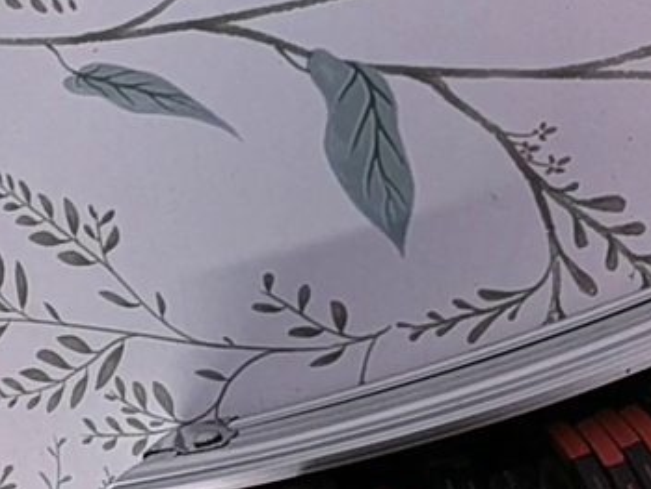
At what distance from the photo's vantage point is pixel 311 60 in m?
0.118

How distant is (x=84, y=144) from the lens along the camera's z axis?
127 millimetres

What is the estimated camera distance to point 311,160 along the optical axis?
0.392ft

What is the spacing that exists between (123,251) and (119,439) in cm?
4.1

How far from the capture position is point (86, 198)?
128 mm

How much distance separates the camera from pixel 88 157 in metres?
0.127

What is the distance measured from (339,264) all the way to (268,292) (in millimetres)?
15

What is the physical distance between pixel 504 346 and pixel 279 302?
0.043 m

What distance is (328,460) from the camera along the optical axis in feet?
0.298

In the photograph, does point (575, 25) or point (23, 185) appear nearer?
point (575, 25)

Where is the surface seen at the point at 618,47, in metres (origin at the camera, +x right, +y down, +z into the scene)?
(0.056, -0.038, 0.109)

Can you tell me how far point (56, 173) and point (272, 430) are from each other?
0.070 meters

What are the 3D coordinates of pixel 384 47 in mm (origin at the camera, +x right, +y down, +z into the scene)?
(11, -37, 116)

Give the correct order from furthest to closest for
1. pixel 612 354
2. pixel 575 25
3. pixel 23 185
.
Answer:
pixel 23 185
pixel 575 25
pixel 612 354

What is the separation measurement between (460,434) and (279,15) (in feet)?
0.274

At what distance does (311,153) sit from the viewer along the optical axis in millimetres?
120

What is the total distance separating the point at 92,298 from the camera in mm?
129

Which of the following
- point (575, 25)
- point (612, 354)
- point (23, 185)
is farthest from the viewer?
point (23, 185)

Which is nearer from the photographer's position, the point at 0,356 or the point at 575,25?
the point at 575,25

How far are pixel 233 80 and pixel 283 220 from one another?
29mm

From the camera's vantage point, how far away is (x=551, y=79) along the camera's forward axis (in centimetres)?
11.2

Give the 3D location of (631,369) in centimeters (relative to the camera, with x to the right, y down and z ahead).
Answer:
(4.3, 1.9, 8.2)
